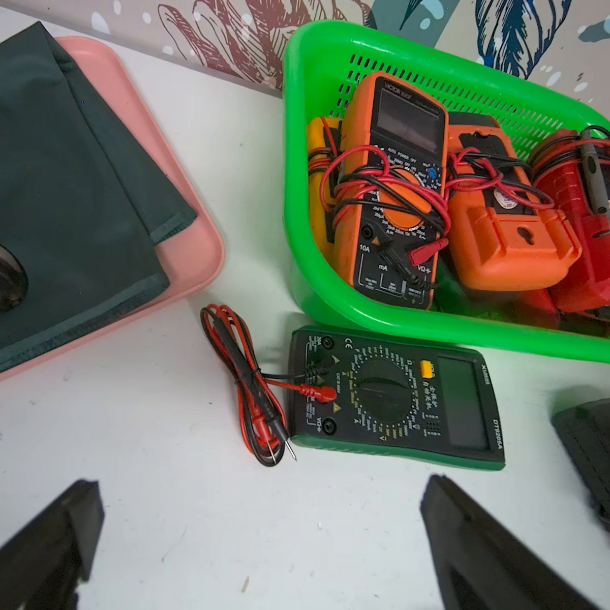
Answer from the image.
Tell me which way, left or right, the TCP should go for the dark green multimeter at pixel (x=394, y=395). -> right
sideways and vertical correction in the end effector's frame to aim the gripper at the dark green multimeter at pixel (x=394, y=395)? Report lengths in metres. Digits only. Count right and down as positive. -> 0.095, 0.083
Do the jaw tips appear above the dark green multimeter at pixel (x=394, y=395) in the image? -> no
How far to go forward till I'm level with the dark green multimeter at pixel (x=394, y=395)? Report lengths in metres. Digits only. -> 0.129
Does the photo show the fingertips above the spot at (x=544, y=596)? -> yes
